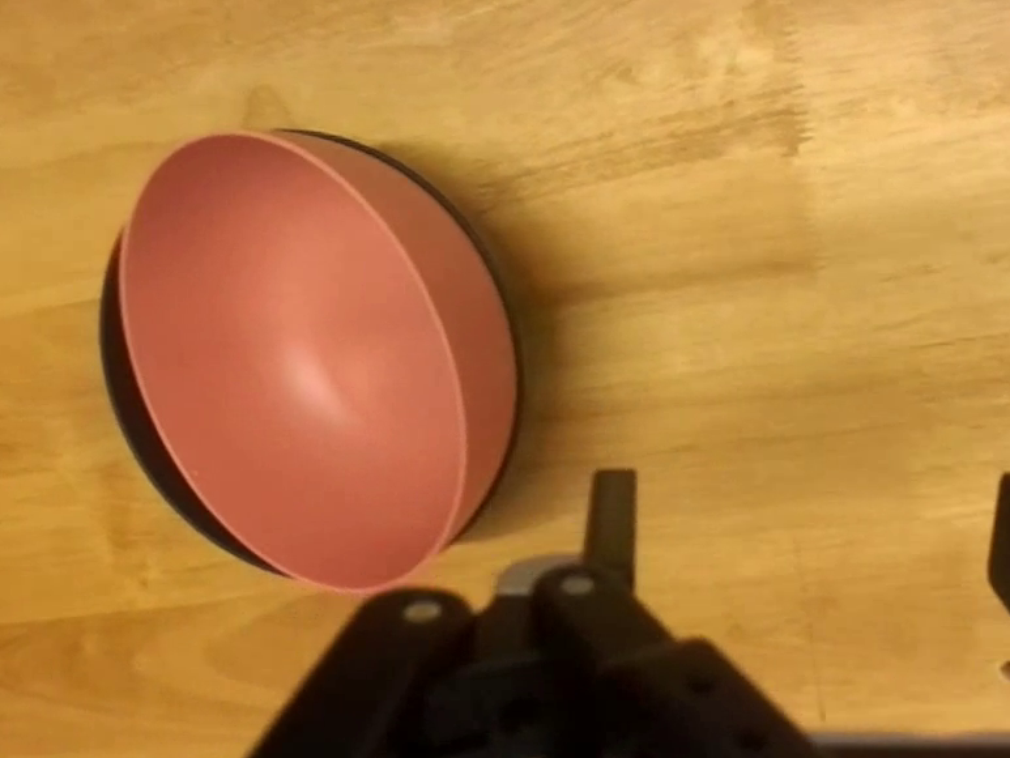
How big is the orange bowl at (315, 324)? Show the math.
Real size: about 16.7 cm
Edge pixels: (236, 133), (412, 573)
Size in pixels = sqrt((412 - 236)^2 + (573 - 133)^2) = 474 px
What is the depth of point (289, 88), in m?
0.40
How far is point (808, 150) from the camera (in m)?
0.36
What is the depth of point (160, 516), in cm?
46.6
